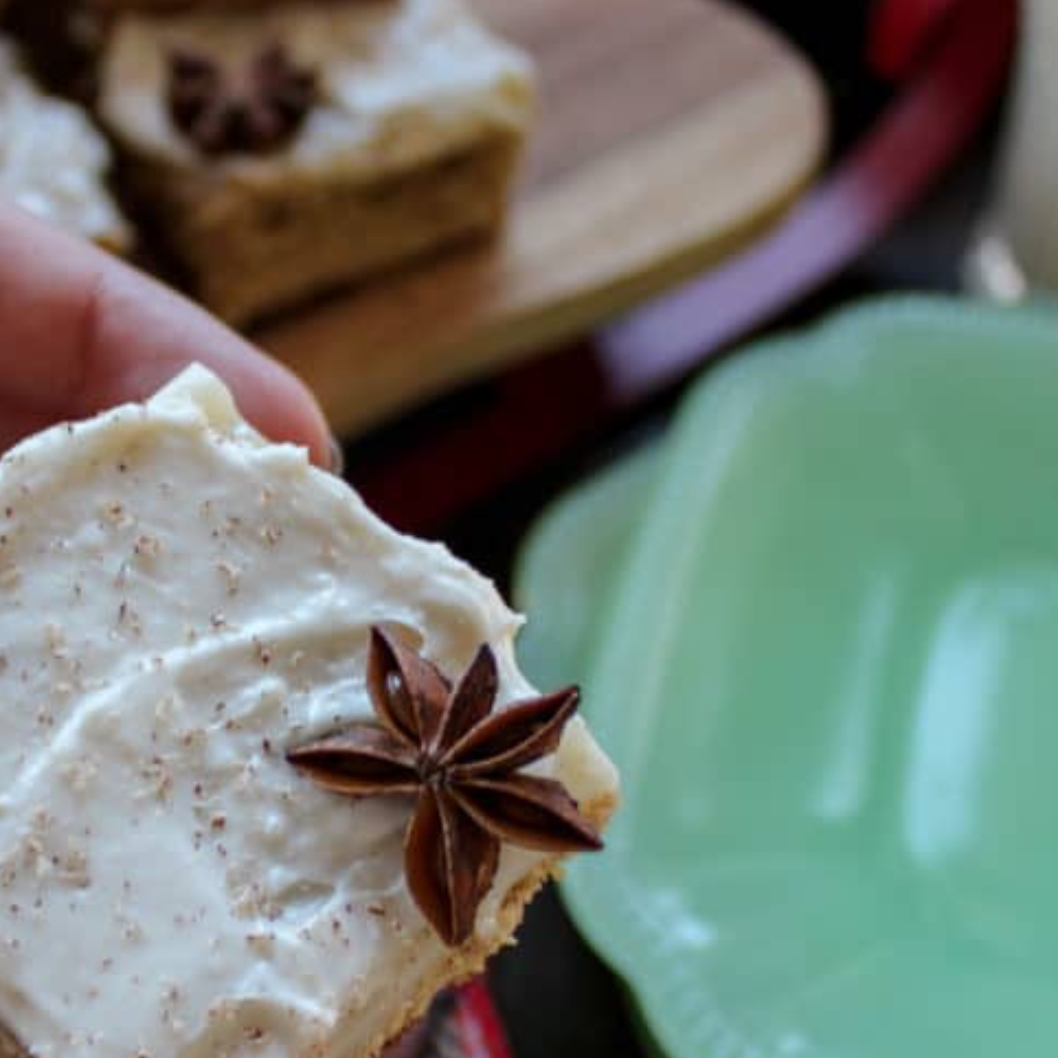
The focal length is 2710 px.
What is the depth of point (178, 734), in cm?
22.9
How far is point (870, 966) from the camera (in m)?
0.314
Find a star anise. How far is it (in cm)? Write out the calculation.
Location: (453, 775)
Opposite edges: (367, 642), (499, 870)
Span in pixels = √((499 − 367)² + (870 − 642)²) = 263 px
Real span ≈ 2.2 cm
Depth = focal length × real span / span in pixels = 2710 × 2.2 / 263 = 22.7 cm
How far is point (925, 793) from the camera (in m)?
0.336
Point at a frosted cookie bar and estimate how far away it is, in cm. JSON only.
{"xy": [181, 786], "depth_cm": 22.8}
